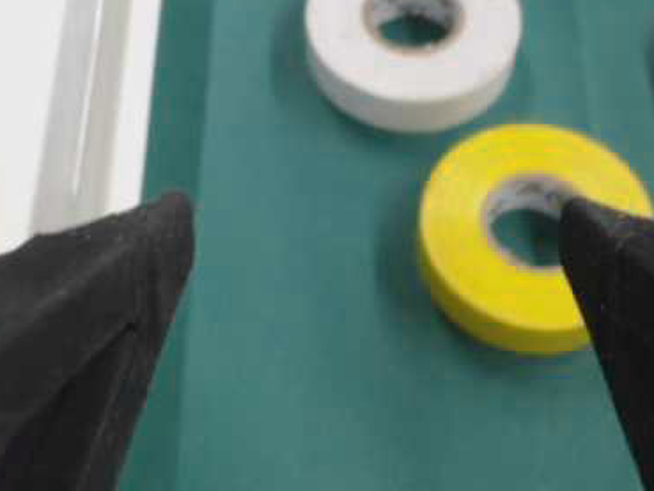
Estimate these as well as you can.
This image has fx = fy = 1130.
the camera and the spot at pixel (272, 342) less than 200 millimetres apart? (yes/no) No.
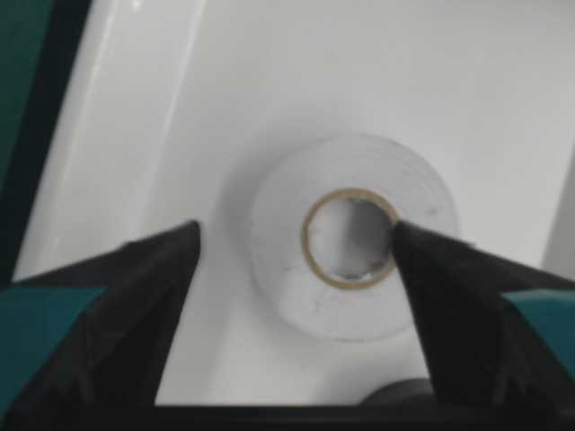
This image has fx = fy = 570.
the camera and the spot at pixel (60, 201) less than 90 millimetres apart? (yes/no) No.
